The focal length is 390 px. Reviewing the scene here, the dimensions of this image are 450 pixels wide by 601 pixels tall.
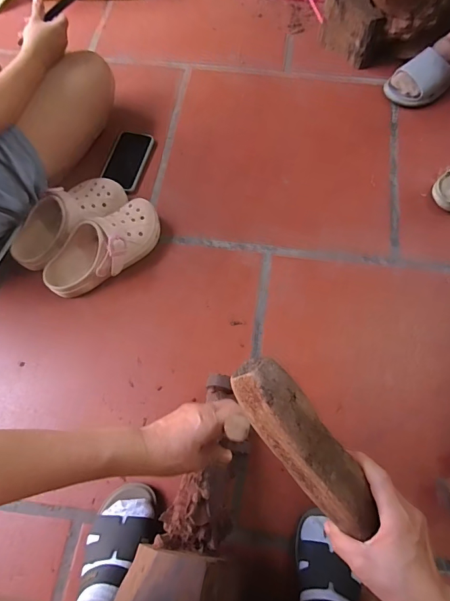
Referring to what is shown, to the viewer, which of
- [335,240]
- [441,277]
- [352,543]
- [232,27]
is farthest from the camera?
[232,27]

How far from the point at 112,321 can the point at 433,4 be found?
0.951 metres

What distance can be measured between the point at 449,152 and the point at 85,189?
2.614 feet

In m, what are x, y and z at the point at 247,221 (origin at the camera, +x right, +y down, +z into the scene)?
(0.050, -0.168, 0.855)

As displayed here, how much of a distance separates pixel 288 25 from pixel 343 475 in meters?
1.188

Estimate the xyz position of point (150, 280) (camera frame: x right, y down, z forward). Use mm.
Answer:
(-147, -38, 786)

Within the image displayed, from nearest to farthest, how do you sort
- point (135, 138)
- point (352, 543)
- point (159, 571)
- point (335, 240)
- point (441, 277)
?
point (352, 543) < point (159, 571) < point (441, 277) < point (335, 240) < point (135, 138)

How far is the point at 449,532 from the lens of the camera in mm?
571

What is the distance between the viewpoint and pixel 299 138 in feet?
2.929

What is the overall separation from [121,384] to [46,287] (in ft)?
0.797

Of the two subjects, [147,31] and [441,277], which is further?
[147,31]

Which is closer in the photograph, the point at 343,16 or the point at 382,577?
the point at 382,577

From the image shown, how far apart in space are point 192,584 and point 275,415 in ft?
0.877

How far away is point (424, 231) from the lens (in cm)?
79.8

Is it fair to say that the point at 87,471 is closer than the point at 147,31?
Yes

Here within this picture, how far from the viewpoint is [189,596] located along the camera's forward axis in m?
0.419

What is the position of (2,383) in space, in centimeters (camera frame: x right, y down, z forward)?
(-39.6, 14.9, 71.3)

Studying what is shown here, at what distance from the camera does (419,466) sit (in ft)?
1.942

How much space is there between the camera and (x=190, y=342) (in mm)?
721

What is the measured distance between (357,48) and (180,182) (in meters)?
0.570

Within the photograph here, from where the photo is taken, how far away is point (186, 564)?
440mm

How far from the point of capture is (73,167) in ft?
2.912

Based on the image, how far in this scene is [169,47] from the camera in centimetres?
106.5
